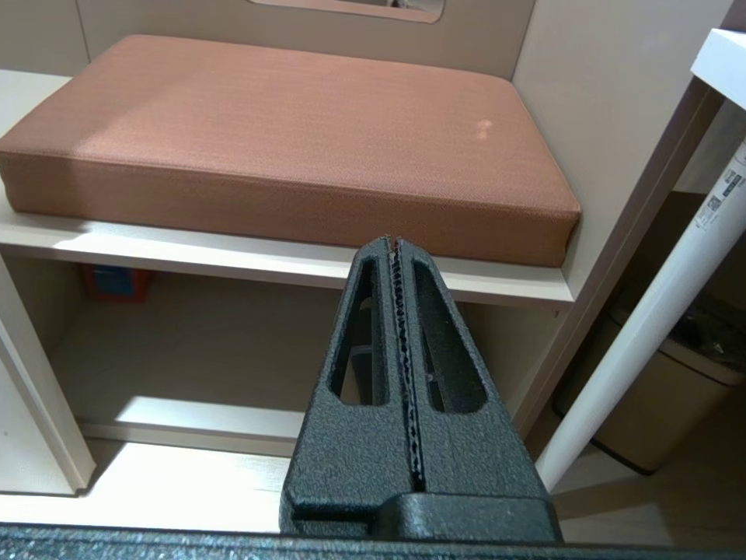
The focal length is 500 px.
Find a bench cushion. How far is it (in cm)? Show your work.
Pixel: (286, 148)
Edge pixels: (23, 117), (562, 173)
Size in the image = √((562 - 23)² + (173 - 117)²) = 542 px
Real size ≈ 66.2 cm
Depth = focal length × real size / size in the image = 500 × 66.2 / 542 = 61.1 cm
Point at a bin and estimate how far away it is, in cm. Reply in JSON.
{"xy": [667, 405], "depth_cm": 76.8}
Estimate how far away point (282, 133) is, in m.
0.63
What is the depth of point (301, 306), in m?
1.00
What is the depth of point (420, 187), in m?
0.57
